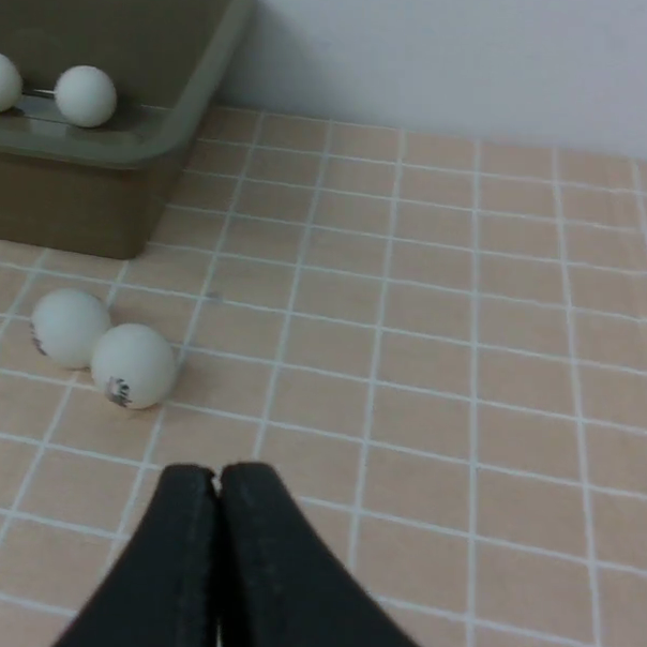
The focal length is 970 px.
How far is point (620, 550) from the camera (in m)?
0.406
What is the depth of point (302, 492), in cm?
43.1
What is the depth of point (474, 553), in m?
0.406
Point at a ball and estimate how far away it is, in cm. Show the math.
Location: (134, 366)
Edge pixels: (91, 366), (176, 366)
Size in the image = 176 - 91 = 85 px
Real size ≈ 4.0 cm
Depth = focal length * real size / size in the image = 970 * 4.0 / 85 = 45.6 cm
